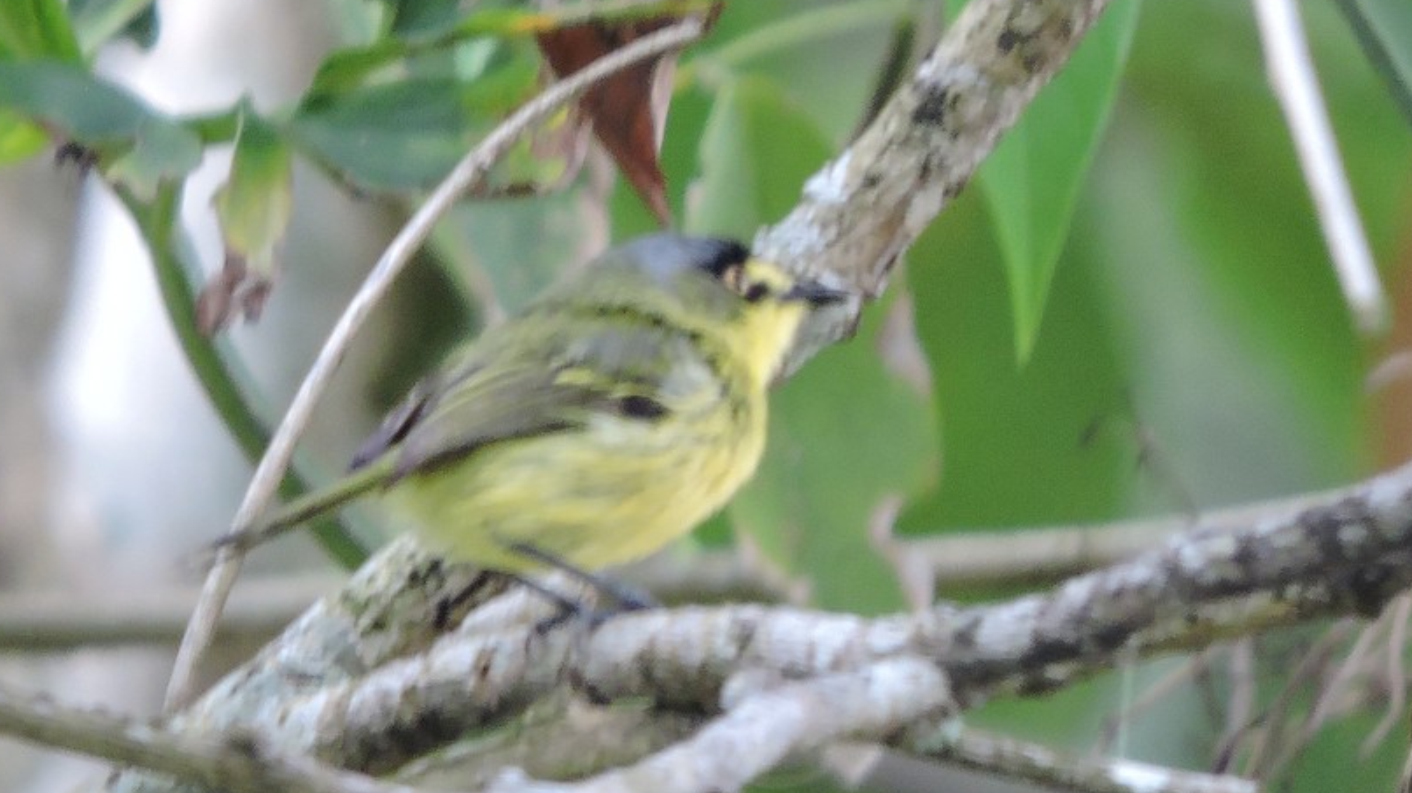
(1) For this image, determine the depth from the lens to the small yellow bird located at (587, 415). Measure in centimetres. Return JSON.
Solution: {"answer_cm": 50.7}
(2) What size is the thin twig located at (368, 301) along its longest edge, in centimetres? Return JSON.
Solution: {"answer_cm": 10.5}
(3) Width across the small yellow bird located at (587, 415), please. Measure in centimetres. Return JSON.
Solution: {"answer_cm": 3.8}
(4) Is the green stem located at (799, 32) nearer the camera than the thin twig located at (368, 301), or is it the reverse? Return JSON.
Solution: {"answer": "thin twig"}
